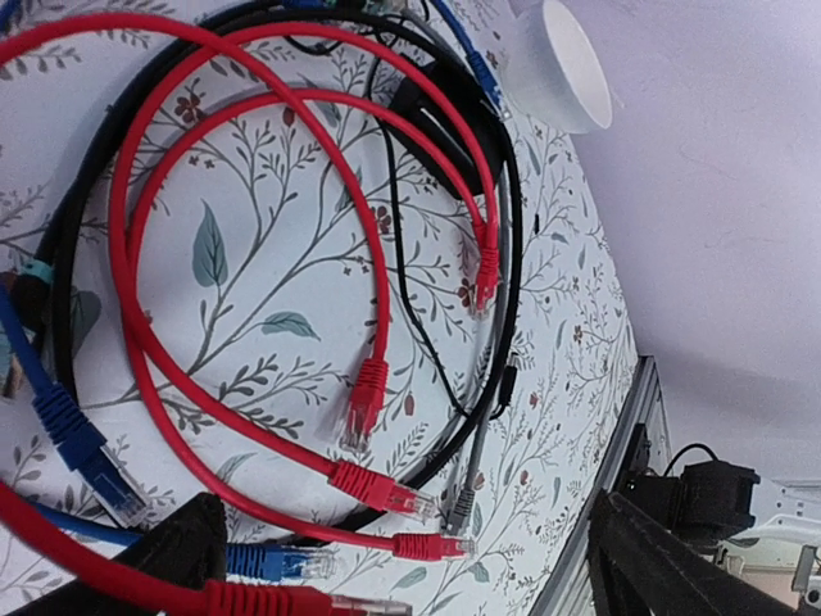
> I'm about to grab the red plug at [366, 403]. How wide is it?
14 mm
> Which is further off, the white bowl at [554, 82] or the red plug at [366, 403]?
the white bowl
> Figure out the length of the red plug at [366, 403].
44 mm
